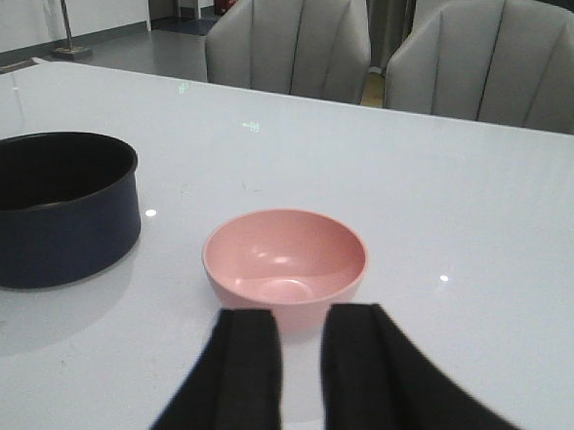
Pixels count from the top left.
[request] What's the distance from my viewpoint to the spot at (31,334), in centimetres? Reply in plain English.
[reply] Seen from the camera, the spot at (31,334) lies at a depth of 38.6 cm.
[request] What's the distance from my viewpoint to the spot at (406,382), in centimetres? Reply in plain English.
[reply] Seen from the camera, the spot at (406,382) lies at a depth of 7.3 cm.
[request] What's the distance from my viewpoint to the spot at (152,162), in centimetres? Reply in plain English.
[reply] Seen from the camera, the spot at (152,162) lies at a depth of 67.0 cm.
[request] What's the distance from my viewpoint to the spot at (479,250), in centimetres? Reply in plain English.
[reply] Seen from the camera, the spot at (479,250) lies at a depth of 51.2 cm.
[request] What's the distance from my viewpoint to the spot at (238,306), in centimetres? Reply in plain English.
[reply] Seen from the camera, the spot at (238,306) lies at a depth of 36.7 cm.
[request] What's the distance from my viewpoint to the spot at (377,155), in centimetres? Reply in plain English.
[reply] Seen from the camera, the spot at (377,155) lies at a depth of 71.8 cm.
